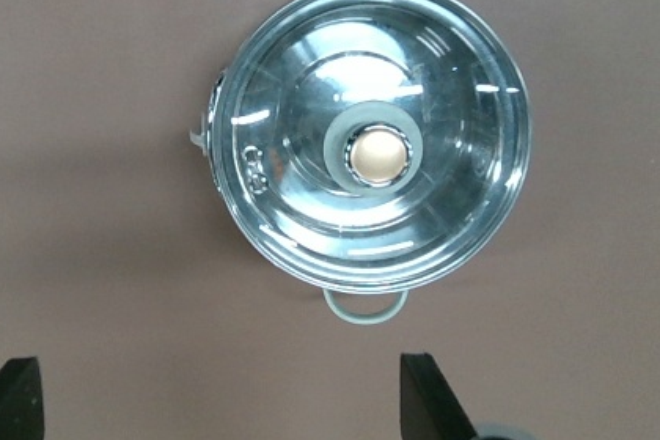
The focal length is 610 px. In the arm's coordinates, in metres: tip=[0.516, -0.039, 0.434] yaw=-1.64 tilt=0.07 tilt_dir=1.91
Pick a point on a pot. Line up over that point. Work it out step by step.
Pot: at (363, 137)
Going straight down, the gripper lands at: (273, 149)
Offset right in the picture ≈ 0.065 m
Offset up in the picture ≈ 0.027 m
Picture right, in the arm's axes = (cos(yaw), sin(yaw)) = (cos(-1.64), sin(-1.64)) = (-0.069, -0.998)
Picture up, in the arm's axes = (-sin(yaw), cos(yaw)) = (0.998, -0.069)
Move = offset right × picture right + offset up × picture up = 0.065 × (-0.069, -0.998) + 0.027 × (0.998, -0.069) = (0.022, -0.067) m
Goal = tip + move = (0.516, -0.039) + (0.022, -0.067) = (0.538, -0.106) m
Length of the move = √(0.022² + (-0.067)²) = 0.071 m
Lined up before the move (within 0.02 m)? 0.071 ≥ 0.02, so no
